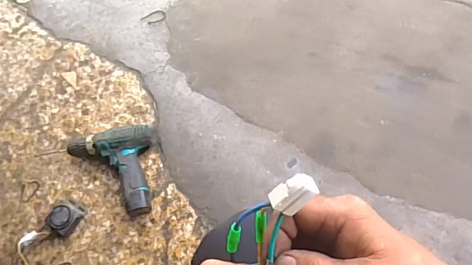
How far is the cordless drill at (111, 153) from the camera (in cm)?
86.7
